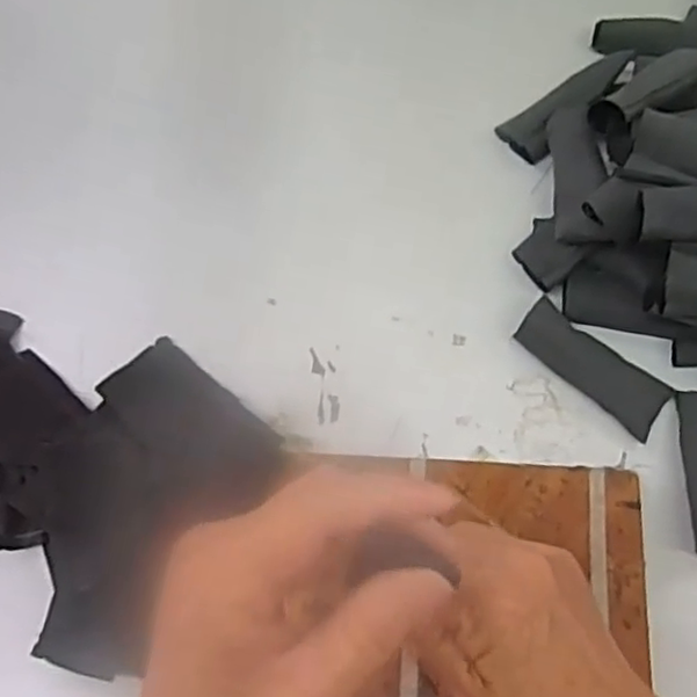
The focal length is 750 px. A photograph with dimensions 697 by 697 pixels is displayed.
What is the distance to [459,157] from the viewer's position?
21.64 inches

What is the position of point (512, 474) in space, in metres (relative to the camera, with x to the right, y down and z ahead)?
(0.102, 0.078, 0.447)

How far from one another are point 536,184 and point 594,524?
0.245 meters

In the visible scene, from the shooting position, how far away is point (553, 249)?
500 mm

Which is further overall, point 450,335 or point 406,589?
point 450,335

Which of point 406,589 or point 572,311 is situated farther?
point 572,311

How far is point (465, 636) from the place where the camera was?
262 millimetres

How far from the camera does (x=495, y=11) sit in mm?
599

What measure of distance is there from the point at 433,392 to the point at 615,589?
162 millimetres

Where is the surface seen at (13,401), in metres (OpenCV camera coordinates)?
(-0.200, 0.034, 0.475)

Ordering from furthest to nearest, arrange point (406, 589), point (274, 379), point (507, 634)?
point (274, 379), point (507, 634), point (406, 589)

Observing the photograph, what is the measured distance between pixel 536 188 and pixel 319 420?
9.00 inches

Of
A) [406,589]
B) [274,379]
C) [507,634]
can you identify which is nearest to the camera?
[406,589]

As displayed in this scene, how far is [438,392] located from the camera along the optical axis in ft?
1.579

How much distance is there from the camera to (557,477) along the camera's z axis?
1.457ft

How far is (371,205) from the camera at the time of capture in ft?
1.777

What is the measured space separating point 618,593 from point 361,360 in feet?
0.698

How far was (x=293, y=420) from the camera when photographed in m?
0.472

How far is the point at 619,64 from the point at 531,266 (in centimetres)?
17.2

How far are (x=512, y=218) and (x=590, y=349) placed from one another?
112 mm

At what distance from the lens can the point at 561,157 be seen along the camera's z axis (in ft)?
1.693

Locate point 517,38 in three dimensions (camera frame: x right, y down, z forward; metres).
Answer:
(0.136, -0.239, 0.587)
